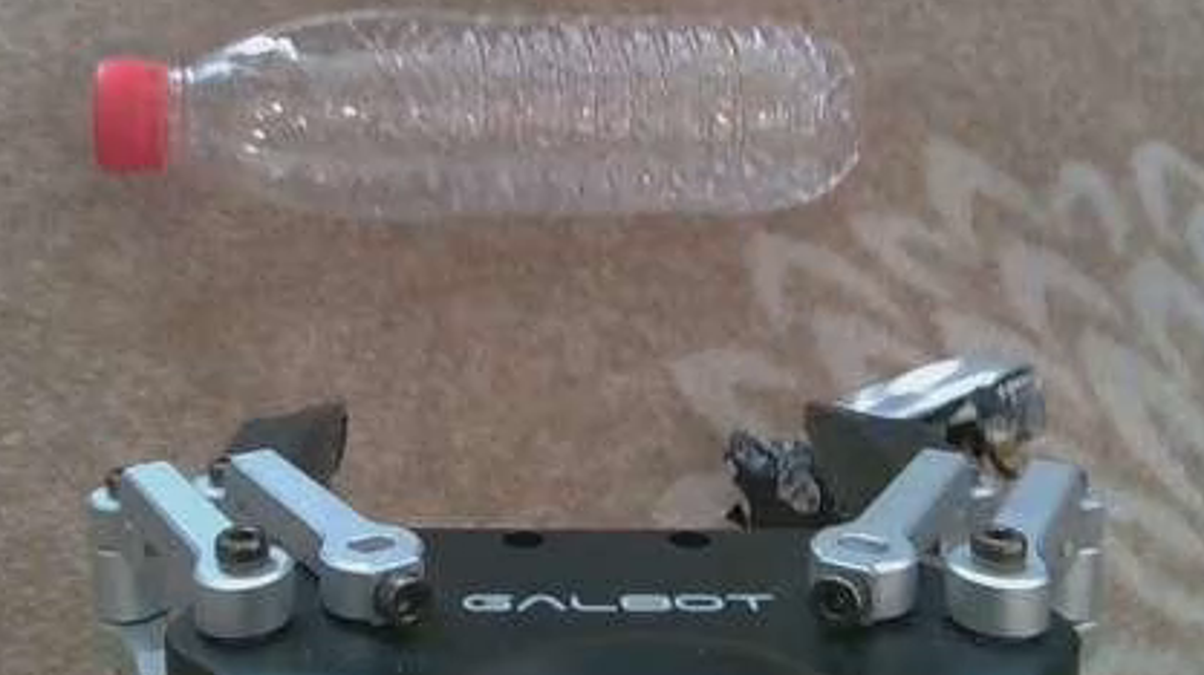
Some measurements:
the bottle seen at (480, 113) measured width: 0.059 meters
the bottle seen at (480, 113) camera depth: 0.324 meters
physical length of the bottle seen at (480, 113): 0.224 meters
